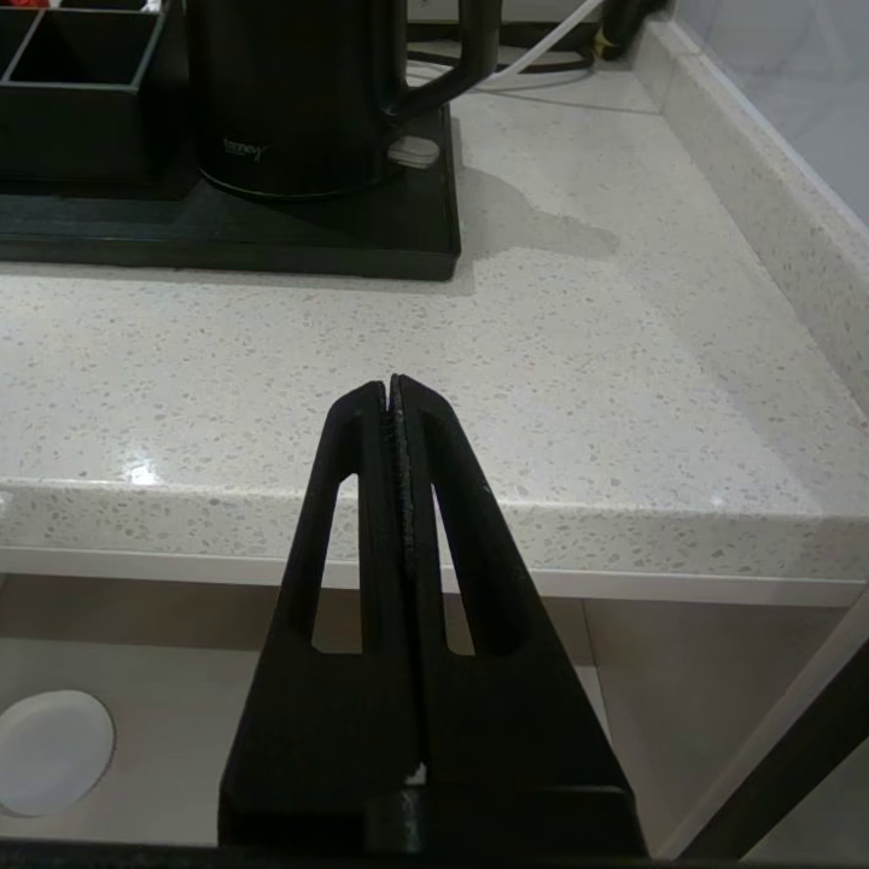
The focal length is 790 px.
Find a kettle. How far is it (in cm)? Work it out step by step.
Location: (308, 100)
Edge pixels: (194, 99), (449, 99)
Size in pixels = 449 - 194 = 255 px
Physical size ≈ 14.4 cm
Distance from the camera = focal length · physical size / size in pixels = 790 · 14.4 / 255 = 44.6 cm
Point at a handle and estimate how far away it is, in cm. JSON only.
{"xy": [480, 62], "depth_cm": 40.8}
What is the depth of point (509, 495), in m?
0.30
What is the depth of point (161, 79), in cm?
46.6
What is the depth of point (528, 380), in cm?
35.2
